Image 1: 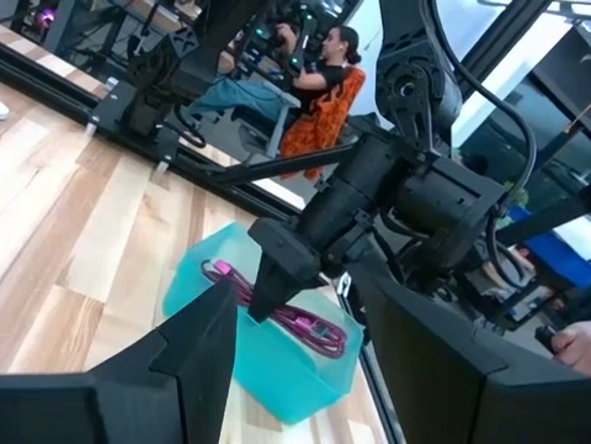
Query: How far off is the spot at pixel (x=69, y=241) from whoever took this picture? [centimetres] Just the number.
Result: 35.8
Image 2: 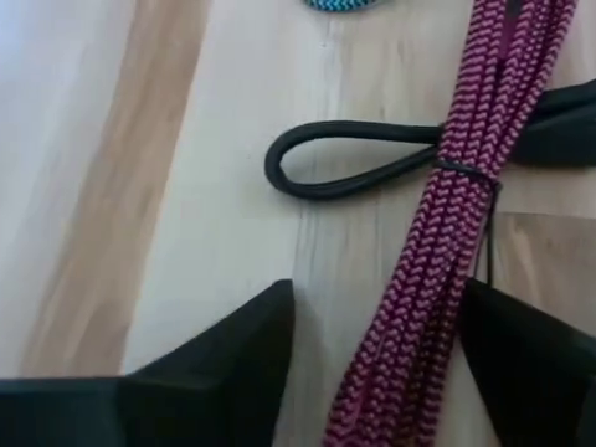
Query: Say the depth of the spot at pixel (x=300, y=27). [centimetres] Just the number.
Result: 12.5
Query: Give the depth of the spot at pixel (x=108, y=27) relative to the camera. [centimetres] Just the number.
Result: 14.2
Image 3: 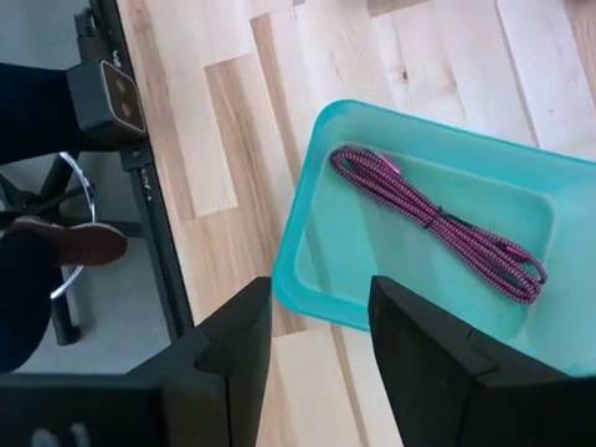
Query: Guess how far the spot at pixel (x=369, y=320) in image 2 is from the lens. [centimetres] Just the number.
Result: 9.6
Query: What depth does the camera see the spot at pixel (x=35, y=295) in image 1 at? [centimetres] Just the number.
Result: 29.4
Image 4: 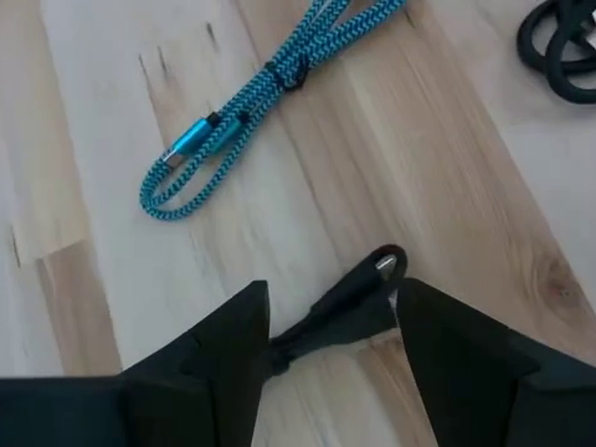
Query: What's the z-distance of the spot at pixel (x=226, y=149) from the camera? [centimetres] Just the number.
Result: 17.5
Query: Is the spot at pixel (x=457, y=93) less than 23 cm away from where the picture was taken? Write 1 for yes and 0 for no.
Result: 1
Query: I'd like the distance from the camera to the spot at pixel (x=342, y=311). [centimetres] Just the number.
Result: 14.4
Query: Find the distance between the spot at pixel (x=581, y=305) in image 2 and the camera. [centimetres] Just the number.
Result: 9.0
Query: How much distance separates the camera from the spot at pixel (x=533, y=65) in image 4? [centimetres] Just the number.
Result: 15.8
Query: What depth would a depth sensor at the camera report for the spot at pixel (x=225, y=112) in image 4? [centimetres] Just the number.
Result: 16.7
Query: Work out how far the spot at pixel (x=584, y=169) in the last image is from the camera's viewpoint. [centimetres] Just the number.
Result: 14.9
